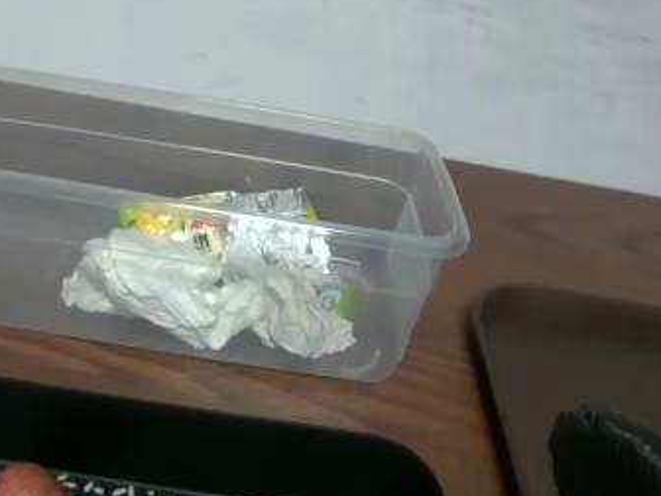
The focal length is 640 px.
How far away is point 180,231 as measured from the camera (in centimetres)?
28.6

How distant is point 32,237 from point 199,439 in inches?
4.84

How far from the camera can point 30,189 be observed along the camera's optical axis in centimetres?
26.8

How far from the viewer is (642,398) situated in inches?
15.45

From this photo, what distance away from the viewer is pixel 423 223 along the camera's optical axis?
36.5 centimetres

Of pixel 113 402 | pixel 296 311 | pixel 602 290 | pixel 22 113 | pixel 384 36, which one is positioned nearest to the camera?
pixel 113 402

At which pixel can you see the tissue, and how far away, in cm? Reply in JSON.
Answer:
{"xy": [187, 294], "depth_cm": 30.9}

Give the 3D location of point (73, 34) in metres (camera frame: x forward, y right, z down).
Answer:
(0.572, -0.244, -0.203)

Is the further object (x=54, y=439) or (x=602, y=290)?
(x=602, y=290)

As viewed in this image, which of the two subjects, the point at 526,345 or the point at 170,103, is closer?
the point at 170,103

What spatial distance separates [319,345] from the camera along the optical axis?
0.332 meters

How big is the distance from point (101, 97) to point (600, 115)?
0.457 m

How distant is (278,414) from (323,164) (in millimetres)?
160

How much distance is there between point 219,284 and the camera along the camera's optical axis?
0.304 meters

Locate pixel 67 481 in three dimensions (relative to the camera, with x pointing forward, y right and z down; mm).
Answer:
(259, -110, 98)

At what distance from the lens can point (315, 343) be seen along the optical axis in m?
0.331

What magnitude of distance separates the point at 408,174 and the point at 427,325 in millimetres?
94

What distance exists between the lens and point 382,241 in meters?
0.290
